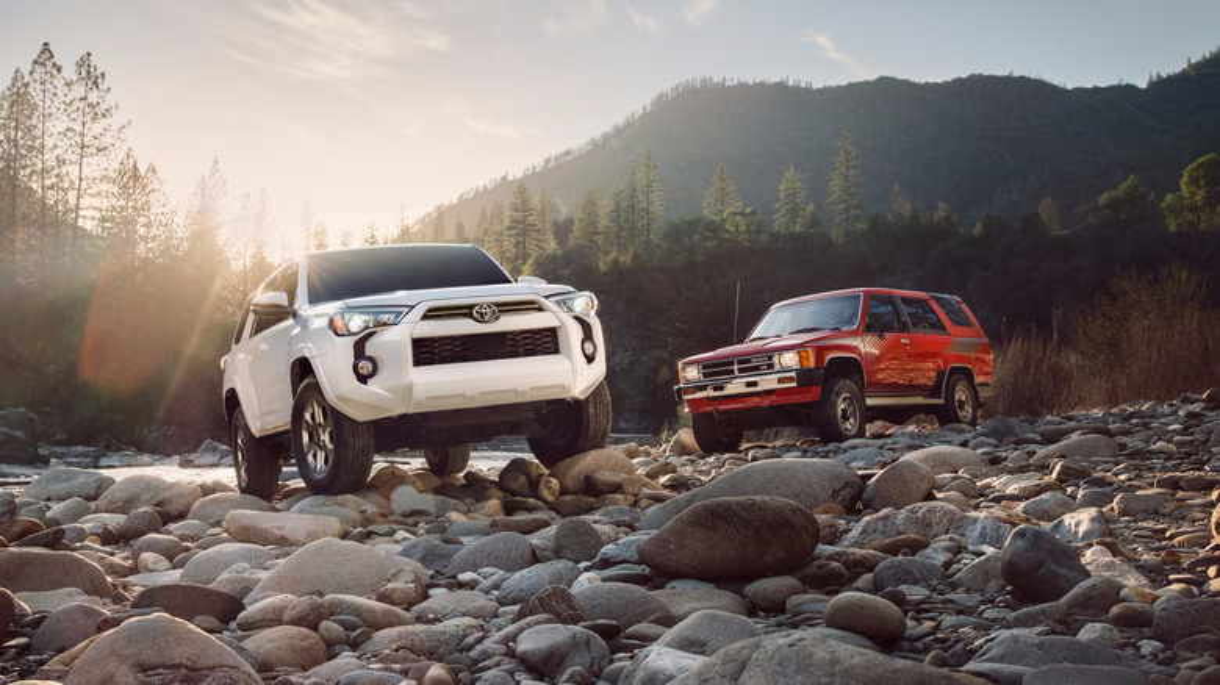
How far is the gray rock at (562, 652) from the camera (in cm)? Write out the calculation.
Edge pixels: (515, 656), (609, 648)
Real span ≈ 33.3 cm
Apparent span = √((609 - 515)² + (656 - 648)²) = 94 px
Focal length ≈ 1030 px
Depth = focal length · real span / apparent span = 1030 · 33.3 / 94 = 364.9 cm
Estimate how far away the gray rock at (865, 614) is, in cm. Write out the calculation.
Edge pixels: (826, 604), (907, 629)
Real span ≈ 30.2 cm
Apparent span = √((907 - 826)² + (629 - 604)²) = 85 px
Depth = focal length · real span / apparent span = 1030 · 30.2 / 85 = 366.0 cm
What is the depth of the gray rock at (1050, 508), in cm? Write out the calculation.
Edge pixels: (1017, 509), (1075, 505)
Real span ≈ 36.6 cm
Apparent span = √((1075 - 1017)² + (509 - 505)²) = 58 px
Depth = focal length · real span / apparent span = 1030 · 36.6 / 58 = 650.0 cm
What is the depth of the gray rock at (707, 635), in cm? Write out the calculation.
Edge pixels: (653, 646), (761, 630)
Real span ≈ 38.9 cm
Apparent span = √((761 - 653)² + (646 - 630)²) = 109 px
Depth = focal length · real span / apparent span = 1030 · 38.9 / 109 = 367.6 cm
